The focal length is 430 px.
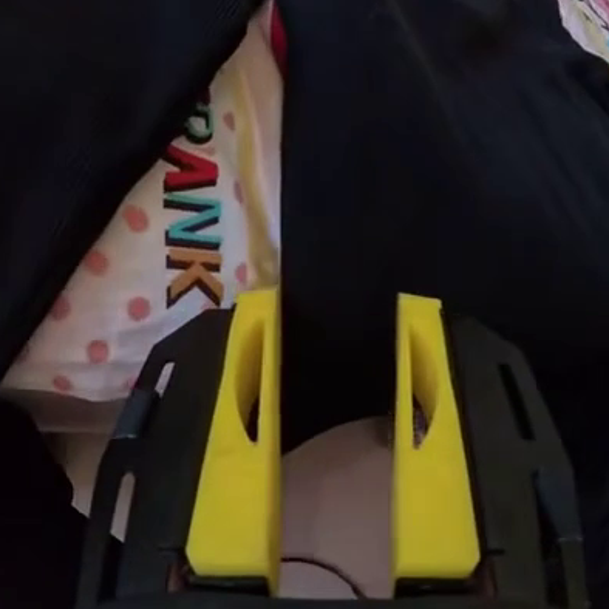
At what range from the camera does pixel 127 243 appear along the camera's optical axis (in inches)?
5.30

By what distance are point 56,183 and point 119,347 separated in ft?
0.181

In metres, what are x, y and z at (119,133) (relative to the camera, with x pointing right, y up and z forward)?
(-0.058, 0.052, 0.124)

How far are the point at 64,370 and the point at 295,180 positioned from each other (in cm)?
10.6

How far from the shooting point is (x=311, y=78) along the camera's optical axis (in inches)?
6.51

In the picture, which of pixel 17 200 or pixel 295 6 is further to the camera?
pixel 295 6

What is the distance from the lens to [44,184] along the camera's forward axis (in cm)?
11.1

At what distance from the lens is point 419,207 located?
6.93 inches

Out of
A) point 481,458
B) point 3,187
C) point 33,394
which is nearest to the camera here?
point 481,458

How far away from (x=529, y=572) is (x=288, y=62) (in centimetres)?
19.1

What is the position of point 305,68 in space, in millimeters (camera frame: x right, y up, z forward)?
(-1, 98, 166)

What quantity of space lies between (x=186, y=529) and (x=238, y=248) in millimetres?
103

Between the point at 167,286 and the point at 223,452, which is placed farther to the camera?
the point at 167,286

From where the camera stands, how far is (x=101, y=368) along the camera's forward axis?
0.450ft

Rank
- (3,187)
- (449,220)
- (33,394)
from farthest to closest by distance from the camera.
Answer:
(449,220), (33,394), (3,187)

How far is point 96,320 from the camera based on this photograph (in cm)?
13.3

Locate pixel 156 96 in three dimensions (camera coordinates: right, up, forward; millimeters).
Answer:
(-49, 67, 130)

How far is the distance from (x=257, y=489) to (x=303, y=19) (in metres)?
0.185

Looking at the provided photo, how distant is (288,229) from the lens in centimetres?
15.6

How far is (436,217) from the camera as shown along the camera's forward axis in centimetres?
18.0

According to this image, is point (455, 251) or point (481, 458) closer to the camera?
point (481, 458)

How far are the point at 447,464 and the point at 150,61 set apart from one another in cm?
14.7

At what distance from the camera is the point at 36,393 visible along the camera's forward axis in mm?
136
